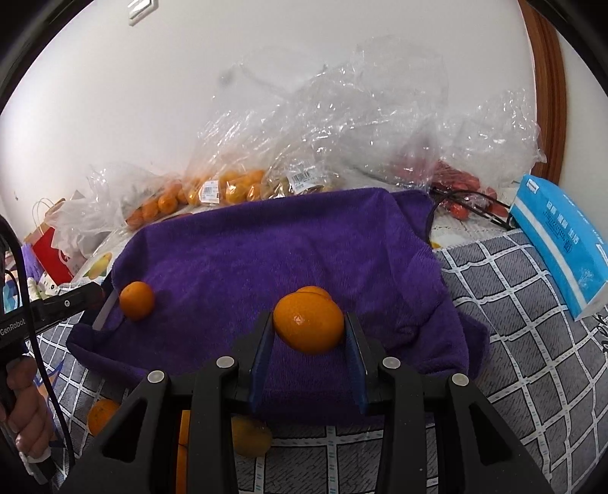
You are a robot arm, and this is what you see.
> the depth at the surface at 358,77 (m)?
About 0.169 metres.
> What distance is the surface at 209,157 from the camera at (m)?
0.340 metres.
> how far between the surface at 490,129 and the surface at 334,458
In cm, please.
41.1 centimetres
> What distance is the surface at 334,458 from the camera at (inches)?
Its depth is about 3.7 inches.
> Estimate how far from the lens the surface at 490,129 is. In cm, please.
22.4 centimetres.
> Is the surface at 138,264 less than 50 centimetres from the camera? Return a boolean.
true
